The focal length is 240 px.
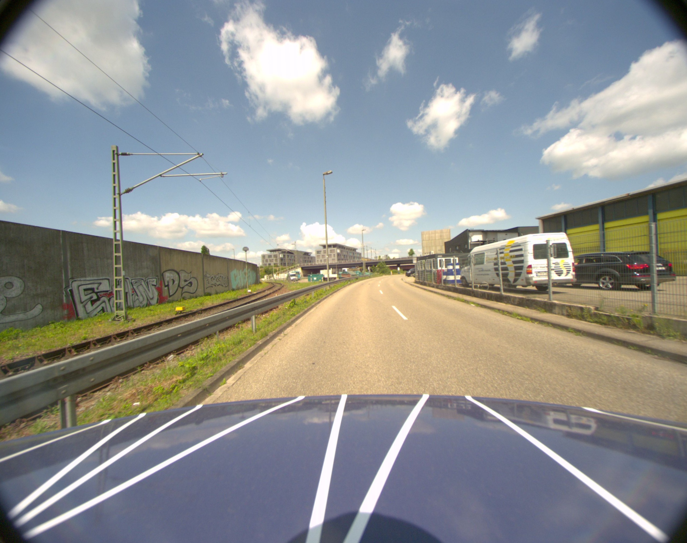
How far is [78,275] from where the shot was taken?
36.1 feet

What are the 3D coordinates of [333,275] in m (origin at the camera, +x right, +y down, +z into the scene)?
(-2.29, 0.19, 48.96)

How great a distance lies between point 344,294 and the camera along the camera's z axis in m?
17.5

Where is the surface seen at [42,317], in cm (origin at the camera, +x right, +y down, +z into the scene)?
(-1197, 171, 955)

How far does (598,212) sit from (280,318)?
27.9 metres

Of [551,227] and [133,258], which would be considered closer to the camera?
[133,258]

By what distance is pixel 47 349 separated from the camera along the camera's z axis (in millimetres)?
7172

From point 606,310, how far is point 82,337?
54.4 ft

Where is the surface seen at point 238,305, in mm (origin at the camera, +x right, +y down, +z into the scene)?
(-7249, 2104, 16381)

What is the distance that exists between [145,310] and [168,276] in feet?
13.4

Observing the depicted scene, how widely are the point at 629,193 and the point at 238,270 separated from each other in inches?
1517

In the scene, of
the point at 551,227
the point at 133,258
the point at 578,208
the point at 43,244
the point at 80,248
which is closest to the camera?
the point at 43,244

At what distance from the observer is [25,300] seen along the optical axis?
9.05m

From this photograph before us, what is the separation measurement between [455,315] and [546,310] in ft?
8.59

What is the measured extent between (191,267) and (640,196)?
35.8 meters

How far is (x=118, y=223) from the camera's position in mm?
10357

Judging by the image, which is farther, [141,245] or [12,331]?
[141,245]

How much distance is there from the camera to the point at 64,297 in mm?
10376

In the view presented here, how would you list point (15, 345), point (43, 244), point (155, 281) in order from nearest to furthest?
point (15, 345)
point (43, 244)
point (155, 281)

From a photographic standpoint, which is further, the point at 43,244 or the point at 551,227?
the point at 551,227

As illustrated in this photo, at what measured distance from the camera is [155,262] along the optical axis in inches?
632

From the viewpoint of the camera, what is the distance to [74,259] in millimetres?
10871

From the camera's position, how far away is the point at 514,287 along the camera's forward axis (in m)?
10.8
